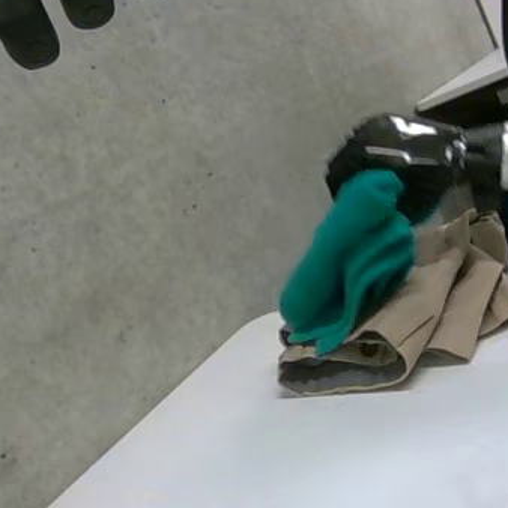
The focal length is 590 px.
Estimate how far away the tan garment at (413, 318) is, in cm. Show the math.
Real size ~ 26.4 cm
Endpoints: (308, 395), (507, 250)
Size in the image = sqrt((507 - 308)**2 + (395 - 250)**2) = 246 px
Distance from the camera = focal length * real size / size in the image = 590 * 26.4 / 246 = 63.3 cm
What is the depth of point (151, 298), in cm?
84.2
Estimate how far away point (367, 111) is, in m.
1.503
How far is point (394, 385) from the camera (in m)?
0.558
